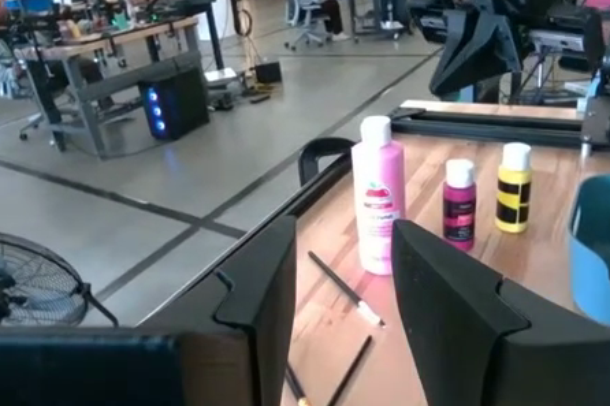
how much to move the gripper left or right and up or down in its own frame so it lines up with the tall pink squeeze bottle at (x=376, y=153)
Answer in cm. right 5.5 cm, then down 7.1 cm
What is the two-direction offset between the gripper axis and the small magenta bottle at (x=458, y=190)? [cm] right 14.5 cm, then down 11.9 cm
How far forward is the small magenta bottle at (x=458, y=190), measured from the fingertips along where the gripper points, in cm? approx. 32.1 cm
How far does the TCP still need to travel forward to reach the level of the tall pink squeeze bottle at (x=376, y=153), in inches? approx. 11.6 in
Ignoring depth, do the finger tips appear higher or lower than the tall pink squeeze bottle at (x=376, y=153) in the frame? lower
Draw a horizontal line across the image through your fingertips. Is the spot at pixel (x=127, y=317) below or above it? below
